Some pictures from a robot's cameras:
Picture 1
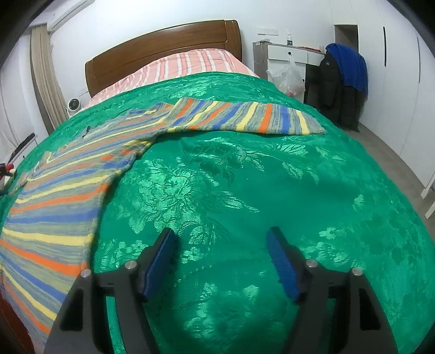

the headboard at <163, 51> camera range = 1201 millimetres
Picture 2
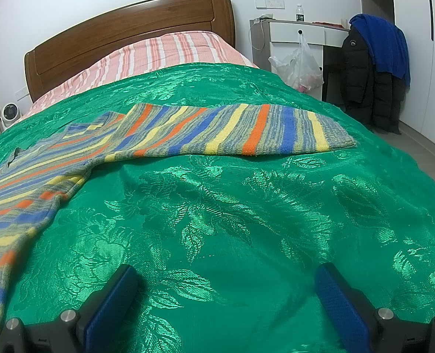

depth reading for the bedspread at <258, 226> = 116 millimetres
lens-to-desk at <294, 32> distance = 1198 millimetres
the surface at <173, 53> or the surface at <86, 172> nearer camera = The surface at <86, 172>
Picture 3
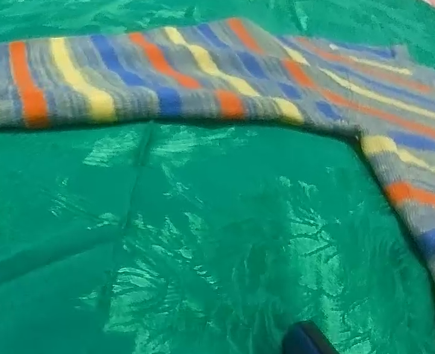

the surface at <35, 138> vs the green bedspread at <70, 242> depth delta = 35 millimetres
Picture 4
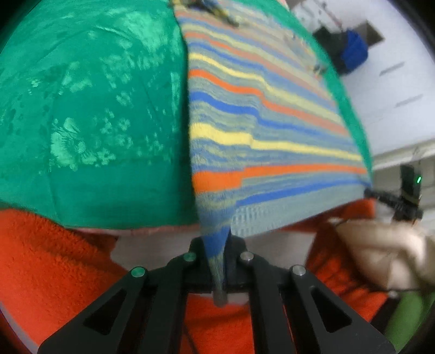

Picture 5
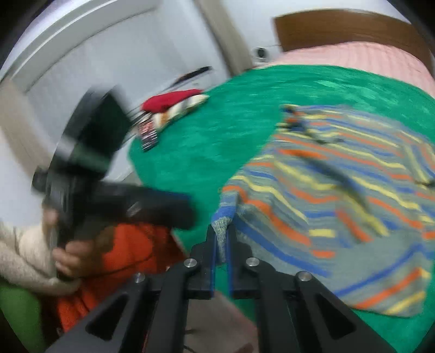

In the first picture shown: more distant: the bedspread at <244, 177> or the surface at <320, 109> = The surface at <320, 109>
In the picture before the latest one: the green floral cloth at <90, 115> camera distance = 102 millimetres
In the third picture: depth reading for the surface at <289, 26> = 312 millimetres
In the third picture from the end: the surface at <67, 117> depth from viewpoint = 150 millimetres
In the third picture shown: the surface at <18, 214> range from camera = 111 millimetres
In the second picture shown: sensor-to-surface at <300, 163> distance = 149 millimetres
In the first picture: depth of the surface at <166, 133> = 221 millimetres
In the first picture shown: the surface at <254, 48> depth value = 1271 millimetres
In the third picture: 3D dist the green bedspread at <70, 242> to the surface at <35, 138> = 59 millimetres
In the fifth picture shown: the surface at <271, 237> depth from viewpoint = 142 millimetres
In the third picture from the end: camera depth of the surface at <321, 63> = 246 millimetres
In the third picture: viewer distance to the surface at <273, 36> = 273 millimetres
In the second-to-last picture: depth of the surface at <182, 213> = 134 millimetres
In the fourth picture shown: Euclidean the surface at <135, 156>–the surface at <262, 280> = 118 millimetres
